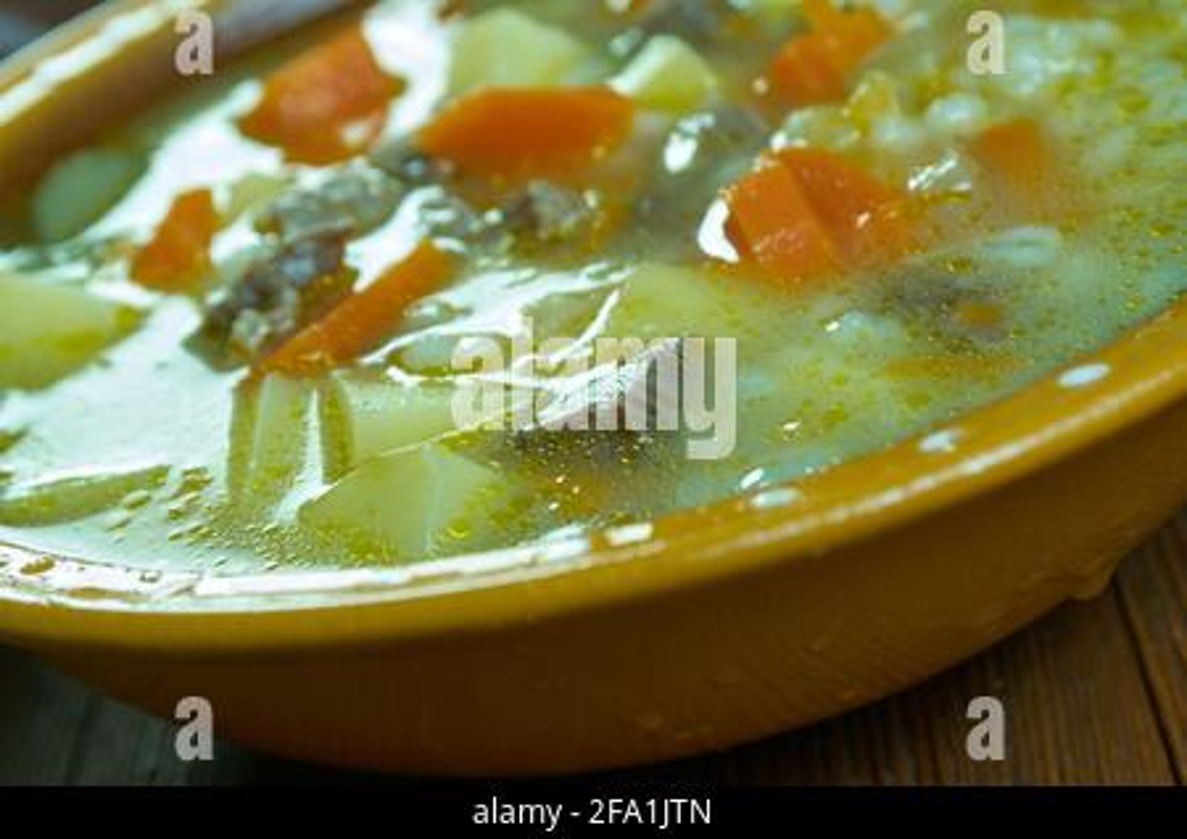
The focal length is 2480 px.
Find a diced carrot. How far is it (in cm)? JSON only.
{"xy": [528, 130], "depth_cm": 33.4}
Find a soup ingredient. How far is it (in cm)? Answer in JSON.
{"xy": [415, 502], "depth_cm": 26.4}
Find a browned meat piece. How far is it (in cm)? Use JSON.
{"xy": [275, 299], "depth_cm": 30.8}
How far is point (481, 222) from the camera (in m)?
0.319
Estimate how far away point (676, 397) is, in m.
0.271
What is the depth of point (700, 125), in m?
0.327
